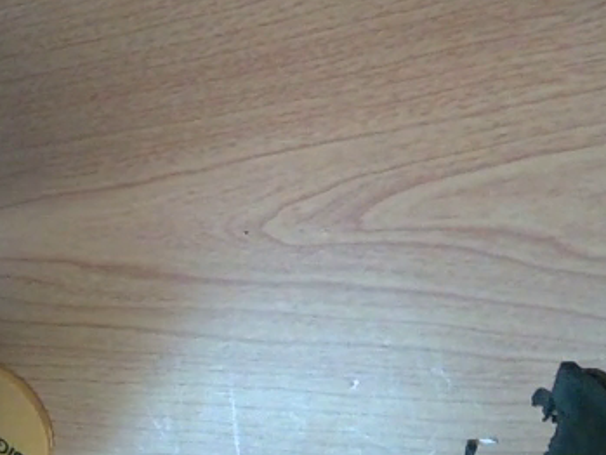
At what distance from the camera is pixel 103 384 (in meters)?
0.21

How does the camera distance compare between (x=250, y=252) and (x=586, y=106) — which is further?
(x=250, y=252)

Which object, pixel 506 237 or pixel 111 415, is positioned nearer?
pixel 506 237

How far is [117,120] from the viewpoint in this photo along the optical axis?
18.5cm

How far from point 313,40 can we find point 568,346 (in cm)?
9.9

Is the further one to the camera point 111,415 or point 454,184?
point 111,415

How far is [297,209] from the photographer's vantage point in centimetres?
18.3

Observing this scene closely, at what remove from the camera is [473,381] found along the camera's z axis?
0.19m

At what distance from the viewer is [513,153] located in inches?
6.62

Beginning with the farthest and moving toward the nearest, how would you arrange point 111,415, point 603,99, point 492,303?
1. point 111,415
2. point 492,303
3. point 603,99

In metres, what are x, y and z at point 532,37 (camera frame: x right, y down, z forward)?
(0.052, -0.044, 0.159)

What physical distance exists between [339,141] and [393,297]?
0.04 metres

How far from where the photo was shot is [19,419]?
0.726 ft

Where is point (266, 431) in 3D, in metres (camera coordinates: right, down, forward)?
(-0.011, 0.060, 0.207)

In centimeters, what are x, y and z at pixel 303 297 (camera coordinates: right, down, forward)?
(0.0, 1.9, 19.1)

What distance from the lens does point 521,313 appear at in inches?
7.11

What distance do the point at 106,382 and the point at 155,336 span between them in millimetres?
25

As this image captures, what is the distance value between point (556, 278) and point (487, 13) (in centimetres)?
6.7

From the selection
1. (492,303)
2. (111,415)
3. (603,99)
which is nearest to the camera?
(603,99)

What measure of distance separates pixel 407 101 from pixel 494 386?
7.8 cm

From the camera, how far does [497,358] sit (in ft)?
0.61

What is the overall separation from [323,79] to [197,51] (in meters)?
0.03

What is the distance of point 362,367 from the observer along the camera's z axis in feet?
0.64
